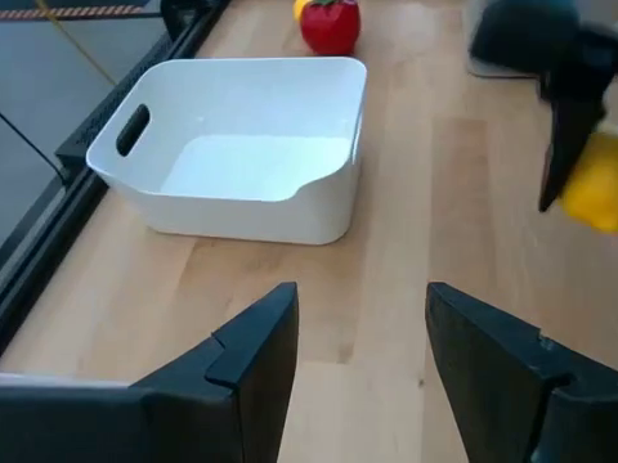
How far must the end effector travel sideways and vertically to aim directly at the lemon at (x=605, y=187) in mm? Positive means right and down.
[+128, -8]
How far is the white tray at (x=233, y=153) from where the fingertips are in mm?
321
